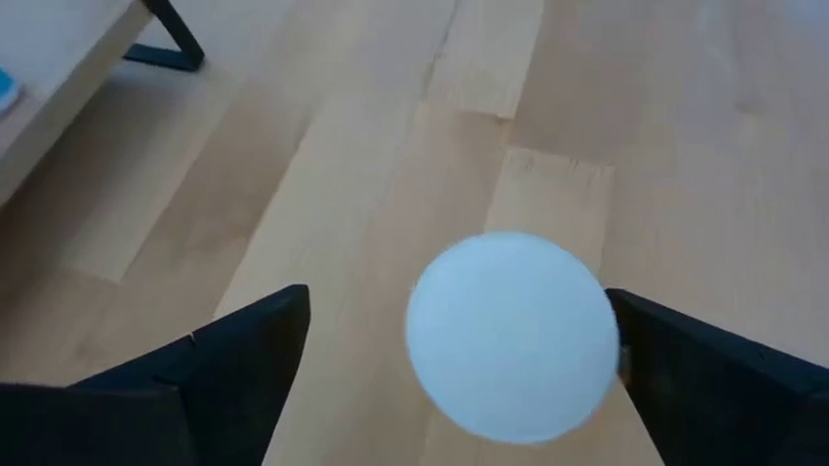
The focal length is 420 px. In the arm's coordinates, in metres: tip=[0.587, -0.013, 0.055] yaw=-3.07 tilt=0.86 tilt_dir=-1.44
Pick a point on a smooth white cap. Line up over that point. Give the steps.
Smooth white cap: at (513, 332)
Going straight down, the gripper lands at: (457, 310)
Offset right in the picture ≈ 0.010 m
Offset up in the picture ≈ -0.012 m
Picture right, in the arm's axes = (cos(yaw), sin(yaw)) = (cos(-3.07), sin(-3.07)) = (-0.997, -0.072)
Picture up, in the arm's axes = (-sin(yaw), cos(yaw)) = (0.072, -0.997)
Move = offset right × picture right + offset up × picture up = 0.010 × (-0.997, -0.072) + (-0.012) × (0.072, -0.997) = (-0.011, 0.011) m
Target = tip + move = (0.587, -0.013) + (-0.011, 0.011) = (0.576, -0.002) m
Distance to move = √((-0.011)² + 0.011²) = 0.016 m
Lined up before moving (within 0.02 m)? 0.016 < 0.02, so yes
